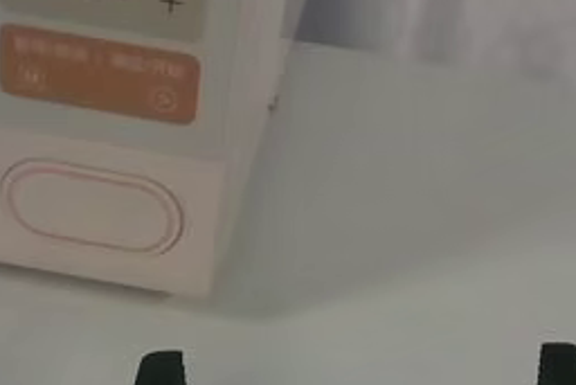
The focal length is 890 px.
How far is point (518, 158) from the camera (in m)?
0.43
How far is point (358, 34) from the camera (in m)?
0.61
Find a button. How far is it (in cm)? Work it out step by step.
Pixel: (93, 210)
Edges: (3, 192), (182, 222)
Apparent size = sqrt((182 - 3)^2 + (222 - 192)^2) = 181 px
Actual size ≈ 5.6 cm
Distance = focal length * actual size / apparent size = 890 * 5.6 / 181 = 27.5 cm
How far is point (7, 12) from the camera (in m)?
0.25
